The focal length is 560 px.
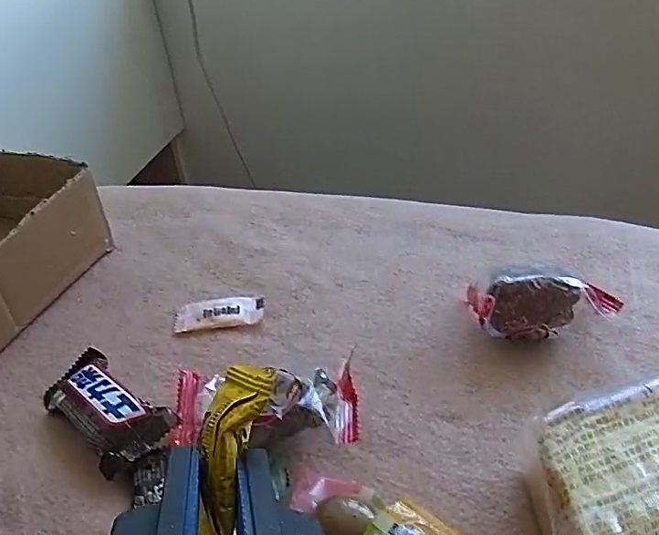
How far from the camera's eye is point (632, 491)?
0.549 ft

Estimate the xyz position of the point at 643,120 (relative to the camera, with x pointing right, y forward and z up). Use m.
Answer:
(0.414, 0.631, 0.194)

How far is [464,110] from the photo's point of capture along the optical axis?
69.5 cm

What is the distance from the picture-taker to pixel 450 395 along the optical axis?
0.25 metres

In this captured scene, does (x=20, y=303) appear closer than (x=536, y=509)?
No

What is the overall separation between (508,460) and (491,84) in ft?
1.83

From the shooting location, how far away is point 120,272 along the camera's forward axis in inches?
13.52

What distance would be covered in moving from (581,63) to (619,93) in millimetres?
62

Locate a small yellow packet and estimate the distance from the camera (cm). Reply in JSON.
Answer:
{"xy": [229, 440], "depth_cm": 11.7}

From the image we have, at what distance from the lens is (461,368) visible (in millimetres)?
266

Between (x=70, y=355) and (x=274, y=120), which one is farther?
(x=274, y=120)

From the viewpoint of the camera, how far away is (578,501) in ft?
0.55

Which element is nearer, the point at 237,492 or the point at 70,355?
the point at 237,492

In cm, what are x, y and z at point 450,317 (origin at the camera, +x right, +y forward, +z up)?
(6.5, 29.4, -2.5)

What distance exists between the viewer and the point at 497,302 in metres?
0.26

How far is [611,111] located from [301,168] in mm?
441

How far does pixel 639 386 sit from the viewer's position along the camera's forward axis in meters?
0.20

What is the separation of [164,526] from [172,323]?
0.23 metres
